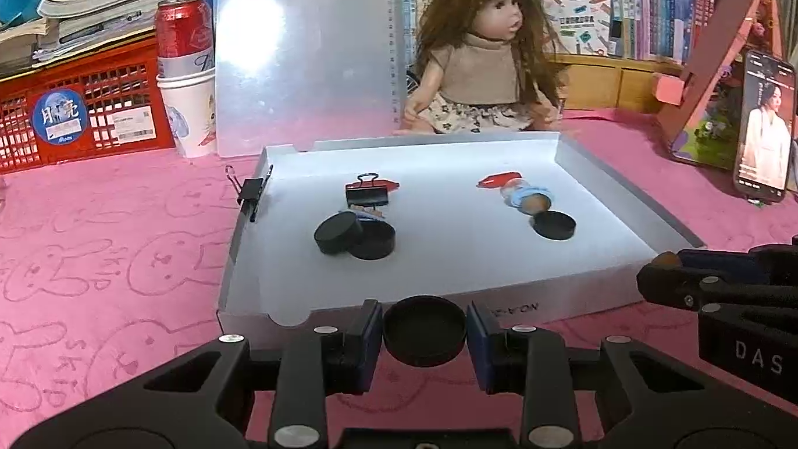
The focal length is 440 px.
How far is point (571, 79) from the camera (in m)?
0.593
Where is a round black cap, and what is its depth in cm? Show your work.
Pixel: (550, 224)
Edges: (531, 220), (575, 229)
Span in pixels = √((575 − 531)² + (229 − 220)²) = 45 px
True span ≈ 3.5 cm
Depth = focal length × true span ÷ span in pixels = 440 × 3.5 ÷ 45 = 34.2 cm
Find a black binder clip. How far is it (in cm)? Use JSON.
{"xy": [249, 192], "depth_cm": 30.0}
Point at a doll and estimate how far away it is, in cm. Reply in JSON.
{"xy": [485, 71], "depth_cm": 49.2}
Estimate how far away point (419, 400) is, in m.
0.193
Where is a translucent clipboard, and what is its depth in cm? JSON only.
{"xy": [307, 21], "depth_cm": 45.9}
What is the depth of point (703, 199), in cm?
39.1
